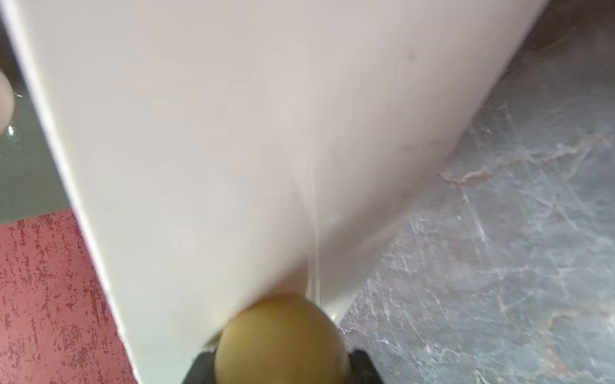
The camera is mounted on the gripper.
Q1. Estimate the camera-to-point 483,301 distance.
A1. 193 millimeters.

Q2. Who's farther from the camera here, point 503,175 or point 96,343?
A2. Point 96,343.

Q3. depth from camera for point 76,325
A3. 675 millimeters.

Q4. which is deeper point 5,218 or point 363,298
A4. Point 363,298.

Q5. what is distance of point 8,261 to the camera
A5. 630 millimeters.

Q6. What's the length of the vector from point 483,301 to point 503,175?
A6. 58 millimeters.

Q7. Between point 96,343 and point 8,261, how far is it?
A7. 189 millimeters.

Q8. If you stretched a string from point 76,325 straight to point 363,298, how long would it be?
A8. 588 millimeters.

